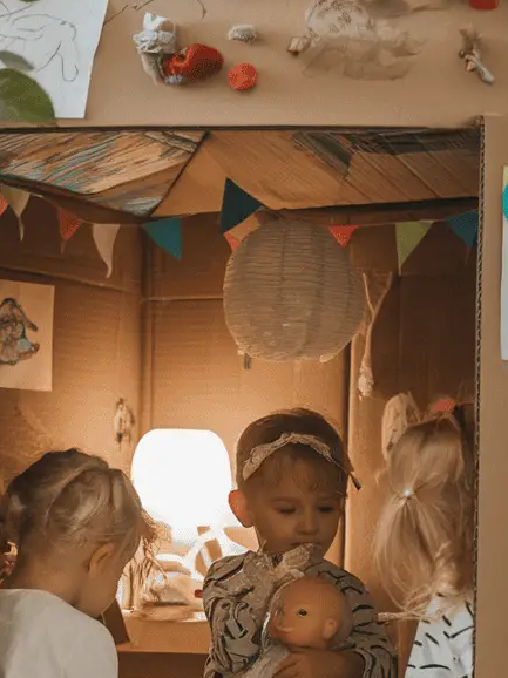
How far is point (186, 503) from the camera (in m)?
3.057
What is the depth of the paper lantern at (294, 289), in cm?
280.1
